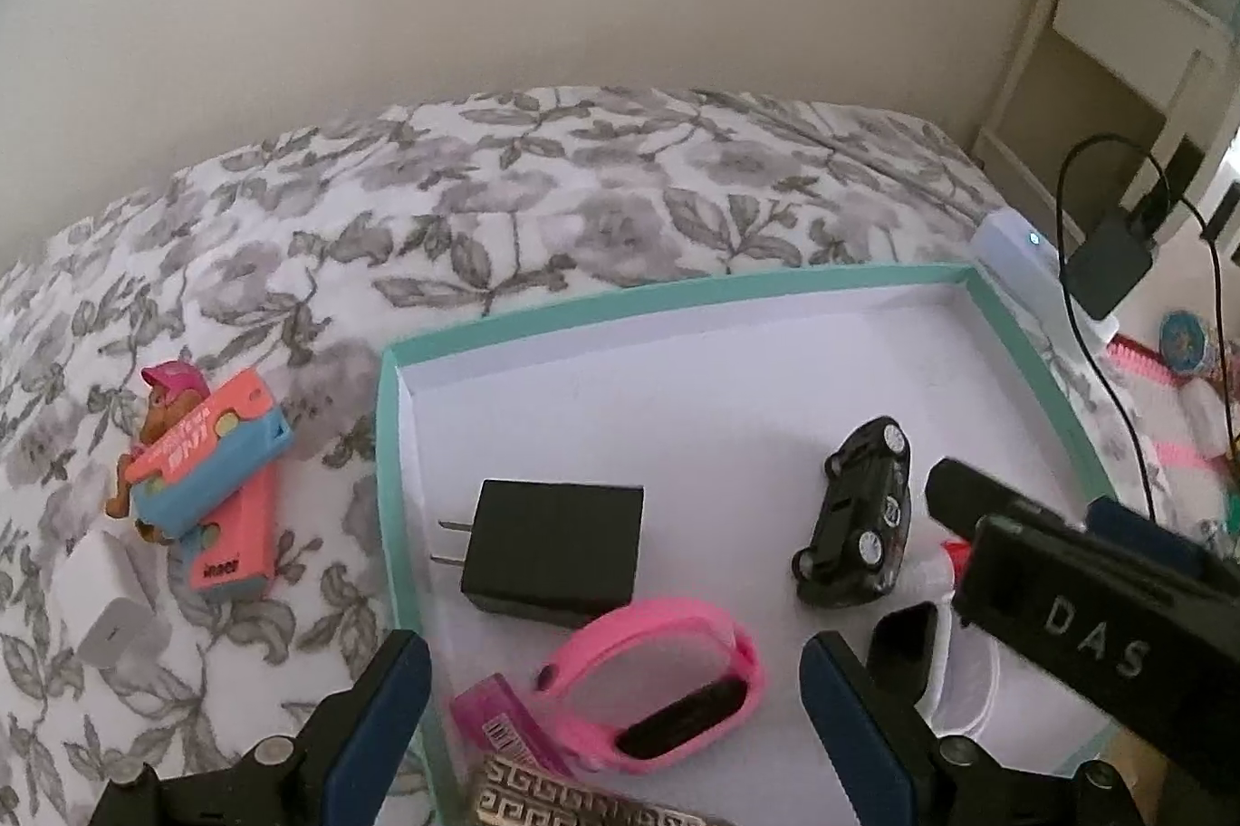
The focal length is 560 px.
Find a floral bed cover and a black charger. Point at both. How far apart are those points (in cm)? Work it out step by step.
Floral bed cover: pixel (289, 254), depth: about 25.7 cm
Black charger: pixel (551, 549), depth: about 16.0 cm
Offset in the image plane: about 22.4 cm
Depth offset = 25.7 - 16.0 = 9.7 cm
Distance = sqrt(offset in the image plane^2 + depth offset^2) = sqrt(22.4^2 + 9.7^2) = 24.4 cm
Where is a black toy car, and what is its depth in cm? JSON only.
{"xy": [858, 545], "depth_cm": 15.6}
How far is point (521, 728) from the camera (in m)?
0.154
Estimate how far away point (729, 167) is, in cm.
30.1
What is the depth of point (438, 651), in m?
0.169
